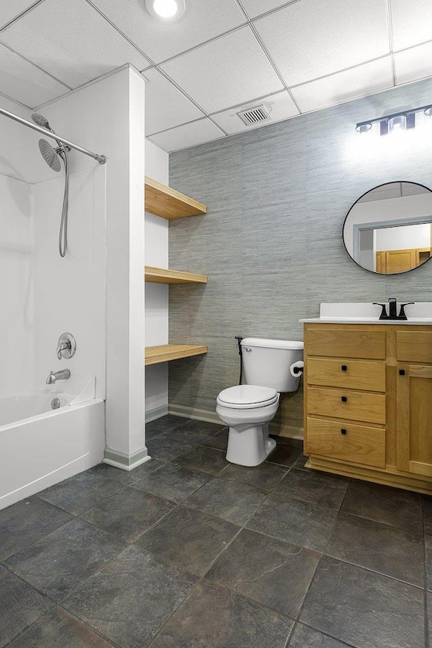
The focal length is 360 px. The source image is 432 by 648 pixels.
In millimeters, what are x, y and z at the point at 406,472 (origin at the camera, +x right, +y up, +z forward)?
(969, -750, 1891)

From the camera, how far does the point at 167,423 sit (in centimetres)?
298

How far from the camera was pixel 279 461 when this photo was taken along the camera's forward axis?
2.28 m

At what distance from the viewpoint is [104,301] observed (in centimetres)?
221

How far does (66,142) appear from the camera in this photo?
1995 millimetres

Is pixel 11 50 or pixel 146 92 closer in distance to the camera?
pixel 11 50

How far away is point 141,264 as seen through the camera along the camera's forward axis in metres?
2.22

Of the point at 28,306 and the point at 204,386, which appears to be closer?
the point at 28,306

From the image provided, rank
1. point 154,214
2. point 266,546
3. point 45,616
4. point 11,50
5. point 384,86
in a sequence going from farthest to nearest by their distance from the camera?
point 154,214
point 384,86
point 11,50
point 266,546
point 45,616

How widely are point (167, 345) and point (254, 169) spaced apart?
63.9 inches

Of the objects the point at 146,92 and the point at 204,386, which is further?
the point at 204,386

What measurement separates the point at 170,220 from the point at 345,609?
2.83 m

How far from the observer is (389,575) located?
1334 millimetres

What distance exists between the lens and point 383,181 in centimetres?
233

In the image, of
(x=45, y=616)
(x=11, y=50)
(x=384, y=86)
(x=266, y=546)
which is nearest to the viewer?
(x=45, y=616)

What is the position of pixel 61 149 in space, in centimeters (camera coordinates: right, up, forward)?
(-98, 111, 219)

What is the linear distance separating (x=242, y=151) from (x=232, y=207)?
445mm

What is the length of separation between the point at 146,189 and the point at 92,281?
746 mm

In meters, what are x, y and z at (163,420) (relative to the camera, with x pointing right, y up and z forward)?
(-0.44, -0.81, 3.05)

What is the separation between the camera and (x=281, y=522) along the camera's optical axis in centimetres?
164

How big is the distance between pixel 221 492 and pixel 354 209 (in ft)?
6.39

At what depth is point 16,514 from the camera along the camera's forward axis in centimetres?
166

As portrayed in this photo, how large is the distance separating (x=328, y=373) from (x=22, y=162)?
2.50 m
